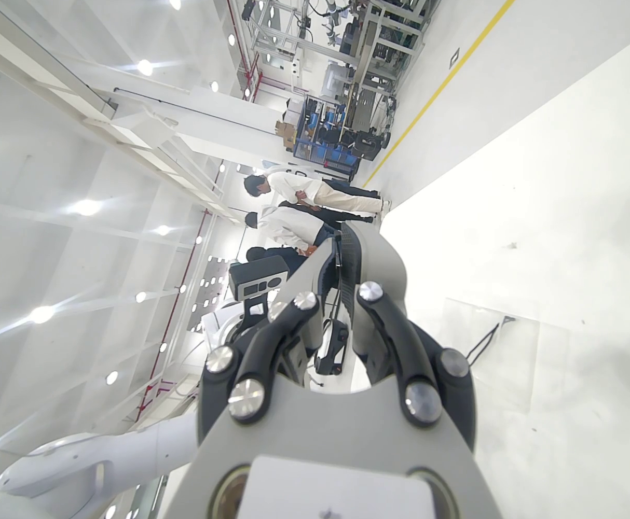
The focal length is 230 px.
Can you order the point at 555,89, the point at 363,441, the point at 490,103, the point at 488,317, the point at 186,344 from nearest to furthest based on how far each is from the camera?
1. the point at 363,441
2. the point at 488,317
3. the point at 555,89
4. the point at 490,103
5. the point at 186,344

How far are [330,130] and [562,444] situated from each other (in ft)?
15.728

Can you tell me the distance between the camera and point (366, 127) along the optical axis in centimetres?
377.2

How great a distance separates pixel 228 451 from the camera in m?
0.058

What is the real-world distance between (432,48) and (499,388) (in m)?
3.438

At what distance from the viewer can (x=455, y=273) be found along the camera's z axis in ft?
1.172

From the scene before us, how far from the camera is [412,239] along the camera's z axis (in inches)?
20.94

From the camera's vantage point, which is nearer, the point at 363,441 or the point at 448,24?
the point at 363,441

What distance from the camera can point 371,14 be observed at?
2632 millimetres

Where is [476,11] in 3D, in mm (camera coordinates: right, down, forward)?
(1290, -1989, 1537)

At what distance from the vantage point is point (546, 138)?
9.49 inches

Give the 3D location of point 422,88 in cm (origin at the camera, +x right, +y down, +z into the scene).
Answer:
(122.6, -195.0, 232.5)

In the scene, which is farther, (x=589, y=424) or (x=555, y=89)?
(x=555, y=89)

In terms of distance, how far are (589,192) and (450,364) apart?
27.2 cm

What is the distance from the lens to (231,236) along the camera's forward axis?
687.2 cm

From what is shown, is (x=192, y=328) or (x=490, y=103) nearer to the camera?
(x=490, y=103)

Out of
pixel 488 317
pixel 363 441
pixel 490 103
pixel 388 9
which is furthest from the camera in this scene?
pixel 388 9

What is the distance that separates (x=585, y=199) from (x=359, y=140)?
3974 mm

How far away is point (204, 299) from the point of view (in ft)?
21.938

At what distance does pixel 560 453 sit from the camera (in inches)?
7.40

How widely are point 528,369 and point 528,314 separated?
53 mm

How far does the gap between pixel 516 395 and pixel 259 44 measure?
511.9 centimetres

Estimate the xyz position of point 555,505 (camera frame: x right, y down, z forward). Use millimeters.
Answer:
(194, 198, 186)
